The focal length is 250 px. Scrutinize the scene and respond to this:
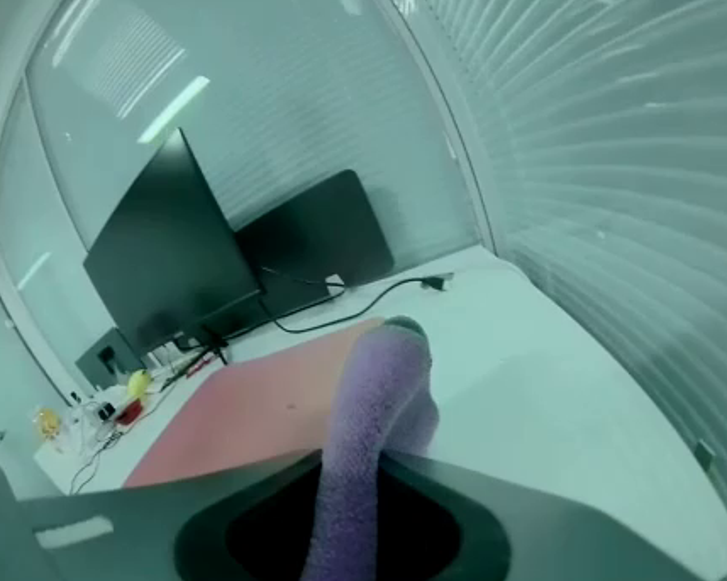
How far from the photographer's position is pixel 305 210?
1.926ft

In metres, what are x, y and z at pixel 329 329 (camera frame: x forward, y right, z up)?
(0.512, -0.069, -0.078)

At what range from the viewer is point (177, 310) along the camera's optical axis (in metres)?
0.573

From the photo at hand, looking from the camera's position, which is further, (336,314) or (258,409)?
(336,314)

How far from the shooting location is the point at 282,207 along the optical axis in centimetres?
59.0

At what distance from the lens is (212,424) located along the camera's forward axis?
0.345m

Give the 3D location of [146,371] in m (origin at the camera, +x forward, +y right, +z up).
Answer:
(0.683, -0.739, -0.255)

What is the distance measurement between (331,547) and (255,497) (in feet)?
0.151

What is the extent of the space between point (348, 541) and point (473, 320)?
1.007ft

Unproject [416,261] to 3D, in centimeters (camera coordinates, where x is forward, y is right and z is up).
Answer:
(65.3, 13.3, 7.5)

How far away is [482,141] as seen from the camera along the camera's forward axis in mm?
489

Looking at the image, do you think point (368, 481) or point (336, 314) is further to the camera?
point (336, 314)

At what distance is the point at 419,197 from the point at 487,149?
0.181 m

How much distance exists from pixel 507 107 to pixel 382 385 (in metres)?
0.457

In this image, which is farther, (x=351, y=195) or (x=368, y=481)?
(x=351, y=195)

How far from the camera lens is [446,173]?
0.564m

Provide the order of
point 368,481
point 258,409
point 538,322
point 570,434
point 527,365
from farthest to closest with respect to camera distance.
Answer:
1. point 258,409
2. point 538,322
3. point 527,365
4. point 570,434
5. point 368,481

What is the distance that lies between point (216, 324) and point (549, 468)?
0.879m

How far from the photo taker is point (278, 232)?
2.024ft

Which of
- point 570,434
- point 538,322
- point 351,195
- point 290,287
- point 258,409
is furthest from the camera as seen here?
point 290,287

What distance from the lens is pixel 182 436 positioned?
0.344 meters

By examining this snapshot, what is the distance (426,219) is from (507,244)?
0.200 metres

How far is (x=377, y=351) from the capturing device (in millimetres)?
103
